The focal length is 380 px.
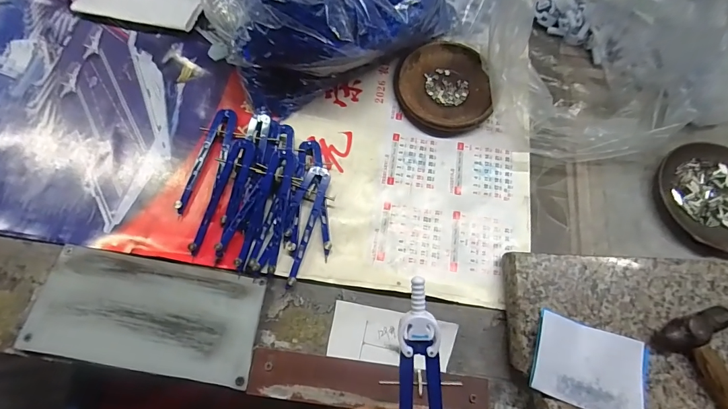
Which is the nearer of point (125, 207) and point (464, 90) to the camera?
point (125, 207)

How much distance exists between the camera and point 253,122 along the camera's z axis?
1.314 feet

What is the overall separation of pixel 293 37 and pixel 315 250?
8.03 inches

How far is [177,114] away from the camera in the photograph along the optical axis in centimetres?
42.5

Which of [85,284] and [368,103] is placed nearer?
[85,284]

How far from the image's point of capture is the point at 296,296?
0.357m

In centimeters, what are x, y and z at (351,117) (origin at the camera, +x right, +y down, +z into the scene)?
(-1.4, -9.8, 43.2)

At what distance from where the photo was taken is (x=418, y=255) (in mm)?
372

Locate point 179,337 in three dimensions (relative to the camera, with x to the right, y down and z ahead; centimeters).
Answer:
(-16.0, 11.5, 33.2)

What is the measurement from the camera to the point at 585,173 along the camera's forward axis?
41.1 cm

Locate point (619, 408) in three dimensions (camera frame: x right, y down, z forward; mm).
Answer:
(203, 163, 304)

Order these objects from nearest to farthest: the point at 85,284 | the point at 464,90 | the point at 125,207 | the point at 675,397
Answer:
the point at 675,397, the point at 85,284, the point at 125,207, the point at 464,90

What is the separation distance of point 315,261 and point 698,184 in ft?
1.334

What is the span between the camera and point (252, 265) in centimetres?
35.6

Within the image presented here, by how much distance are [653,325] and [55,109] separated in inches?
25.04

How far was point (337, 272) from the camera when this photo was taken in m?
0.361

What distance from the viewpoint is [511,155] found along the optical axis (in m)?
0.416

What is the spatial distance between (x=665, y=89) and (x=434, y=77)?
0.801ft

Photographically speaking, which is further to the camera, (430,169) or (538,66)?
(538,66)

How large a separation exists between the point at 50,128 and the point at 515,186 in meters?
0.504

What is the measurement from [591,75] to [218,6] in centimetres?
42.7

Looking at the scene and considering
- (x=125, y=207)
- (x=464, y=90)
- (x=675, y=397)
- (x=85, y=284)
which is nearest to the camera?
(x=675, y=397)

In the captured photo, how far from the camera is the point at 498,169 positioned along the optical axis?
41.0 cm
